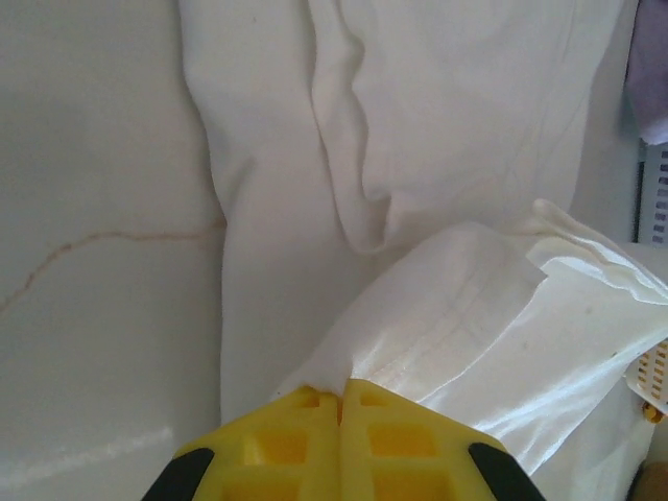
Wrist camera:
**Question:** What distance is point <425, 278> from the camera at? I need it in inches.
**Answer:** About 5.7 in.

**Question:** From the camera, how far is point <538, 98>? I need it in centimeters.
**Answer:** About 23.0 cm.

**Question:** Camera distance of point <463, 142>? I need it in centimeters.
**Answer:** About 20.1 cm.

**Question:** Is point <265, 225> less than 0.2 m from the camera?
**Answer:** Yes.

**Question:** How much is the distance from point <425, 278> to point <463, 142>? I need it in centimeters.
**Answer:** About 9.0 cm.

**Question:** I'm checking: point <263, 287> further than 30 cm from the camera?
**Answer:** No.

